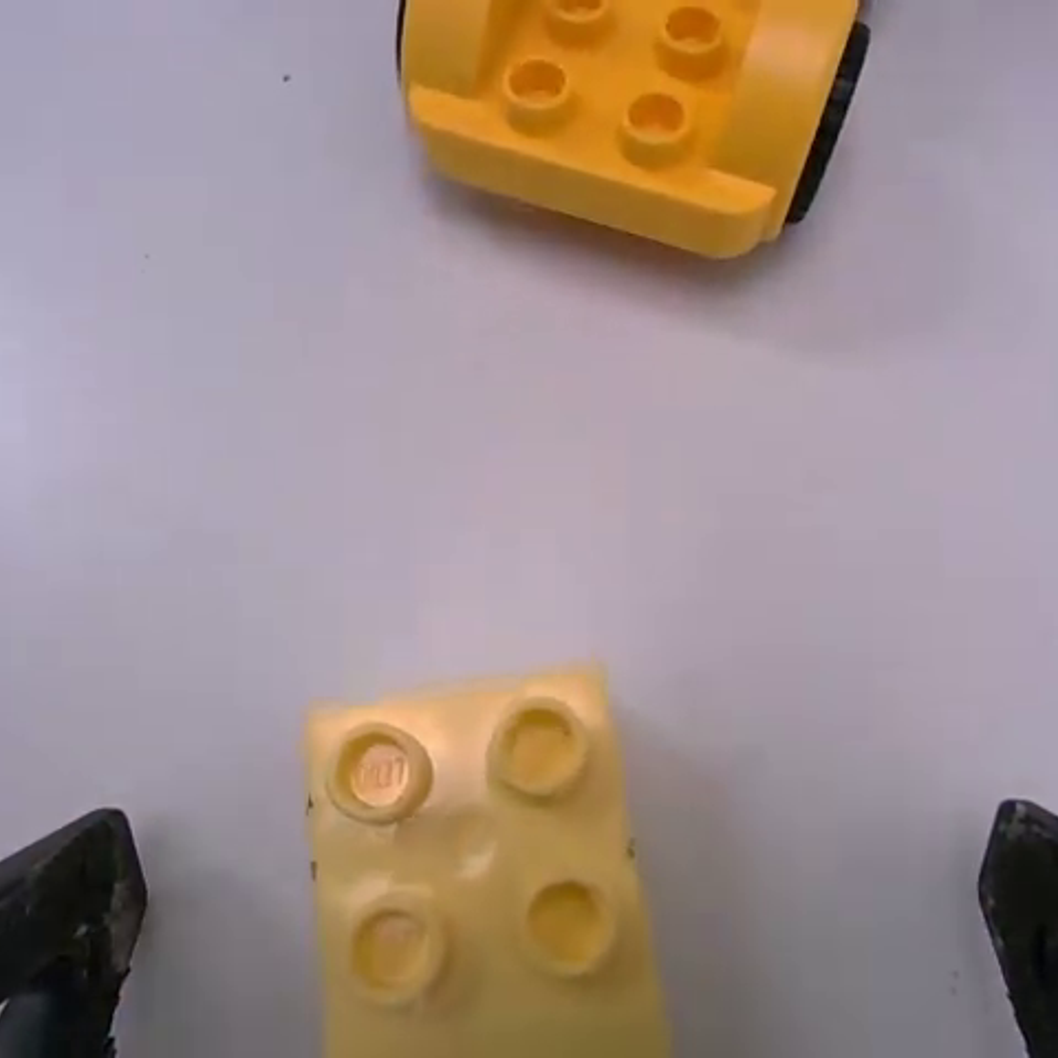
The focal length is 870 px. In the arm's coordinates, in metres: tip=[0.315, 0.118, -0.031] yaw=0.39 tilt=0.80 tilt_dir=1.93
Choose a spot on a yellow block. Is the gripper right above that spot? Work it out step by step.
Yellow block: pixel (483, 920)
Where the gripper would land: (564, 855)
Error right in the picture ≈ -0.008 m
Error up in the picture ≈ -0.006 m
Picture right, in the arm's axes = (cos(yaw), sin(yaw)) = (cos(0.39), sin(0.39)) = (0.925, 0.380)
Picture up, in the arm's axes = (-sin(yaw), cos(yaw)) = (-0.380, 0.925)
Move = error right × picture right + error up × picture up = -0.008 × (0.925, 0.380) + (-0.006) × (-0.380, 0.925) = (-0.005, -0.009) m
Target = tip + move = (0.315, 0.118) + (-0.005, -0.009) = (0.310, 0.109) m
Distance to move = √((-0.005)² + (-0.009)²) = 0.010 m
Lined up (within 0.02 m)? 0.010 < 0.02, so yes
